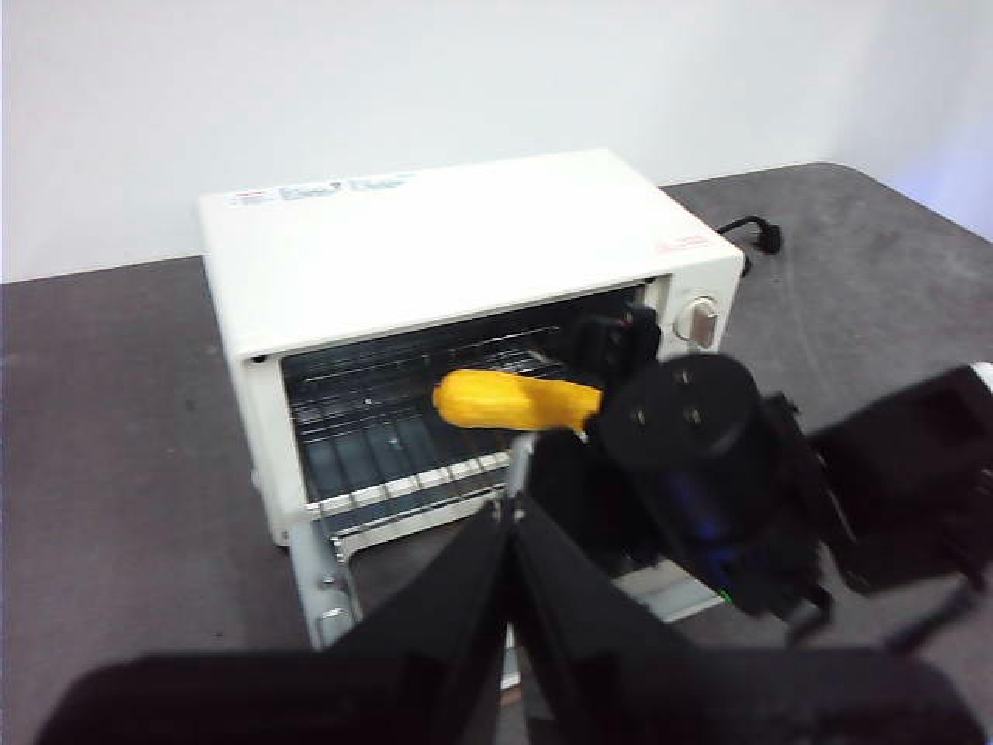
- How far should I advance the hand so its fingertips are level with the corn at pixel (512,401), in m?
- 0.333 meters
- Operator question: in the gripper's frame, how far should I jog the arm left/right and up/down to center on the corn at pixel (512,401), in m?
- right by 0.002 meters, down by 0.113 meters
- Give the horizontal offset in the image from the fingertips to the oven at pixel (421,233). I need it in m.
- left by 0.063 meters
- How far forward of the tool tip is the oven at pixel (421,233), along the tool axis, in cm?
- 39.7 centimeters
